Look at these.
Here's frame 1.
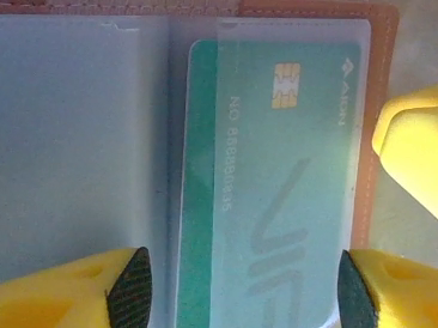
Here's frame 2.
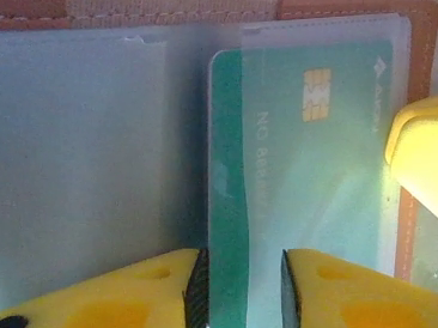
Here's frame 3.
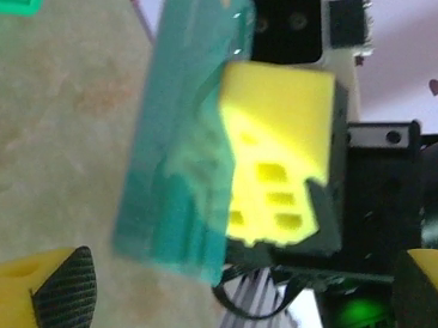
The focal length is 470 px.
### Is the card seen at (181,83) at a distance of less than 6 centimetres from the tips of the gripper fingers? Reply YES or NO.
YES.

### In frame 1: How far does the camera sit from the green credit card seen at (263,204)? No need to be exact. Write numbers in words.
Twelve centimetres.

